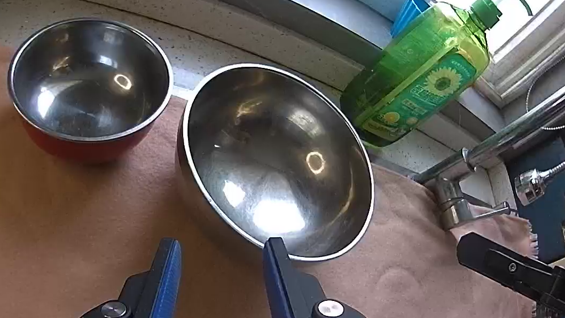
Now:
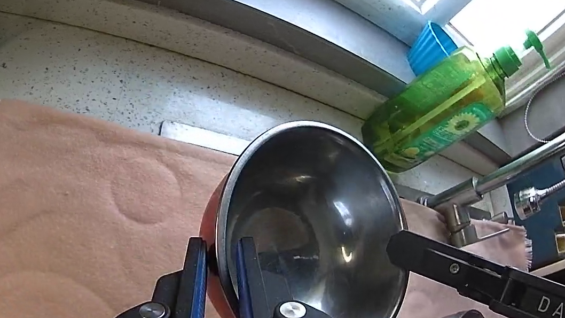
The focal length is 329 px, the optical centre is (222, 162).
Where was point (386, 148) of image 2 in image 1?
[365, 117]
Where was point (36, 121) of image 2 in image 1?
out of view
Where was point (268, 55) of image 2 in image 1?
[234, 17]
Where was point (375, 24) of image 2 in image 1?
out of view
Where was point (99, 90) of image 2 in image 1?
hidden
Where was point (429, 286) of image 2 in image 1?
[415, 265]
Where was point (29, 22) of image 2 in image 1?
out of view
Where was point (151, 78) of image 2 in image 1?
hidden
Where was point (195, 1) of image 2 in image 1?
out of view
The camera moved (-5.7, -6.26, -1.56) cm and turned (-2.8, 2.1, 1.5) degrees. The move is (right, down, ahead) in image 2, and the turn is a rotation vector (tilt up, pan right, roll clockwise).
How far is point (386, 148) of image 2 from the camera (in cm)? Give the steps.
Same point in image 1: (365, 117)
Lens distortion: too large to triangulate
Depth: about 38.9 cm
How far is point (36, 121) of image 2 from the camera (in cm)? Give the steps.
Same point in image 1: out of view, so can't triangulate
Depth: about 22.8 cm
